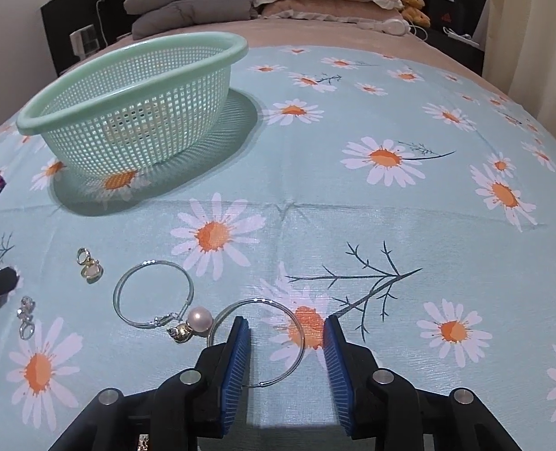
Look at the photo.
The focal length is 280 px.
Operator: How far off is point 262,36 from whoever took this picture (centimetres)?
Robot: 57.7cm from the camera.
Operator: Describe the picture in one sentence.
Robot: A black gripper reaches over a light blue floral tablecloth holding thin hoops, small pieces of jewelry and a pale green plastic basket.
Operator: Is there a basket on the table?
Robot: Yes, a basket sits on the tablecloth.
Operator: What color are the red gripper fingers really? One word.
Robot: Black
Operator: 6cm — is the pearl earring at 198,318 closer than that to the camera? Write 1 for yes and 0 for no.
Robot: 0
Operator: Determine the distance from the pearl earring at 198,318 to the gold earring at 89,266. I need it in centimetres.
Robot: The distance is about 8.4cm.
